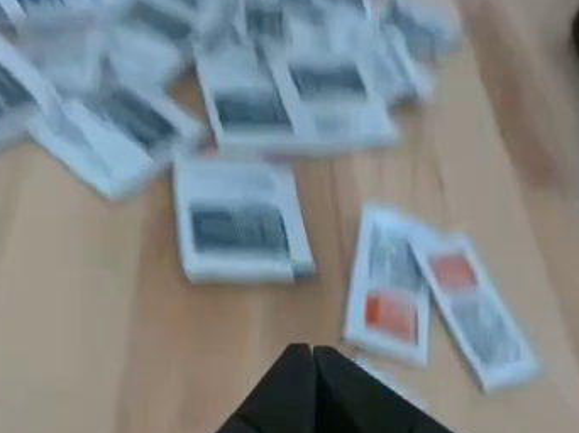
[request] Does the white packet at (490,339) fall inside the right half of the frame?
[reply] yes
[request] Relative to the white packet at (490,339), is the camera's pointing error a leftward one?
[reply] yes
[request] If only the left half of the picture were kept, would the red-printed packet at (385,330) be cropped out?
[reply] yes
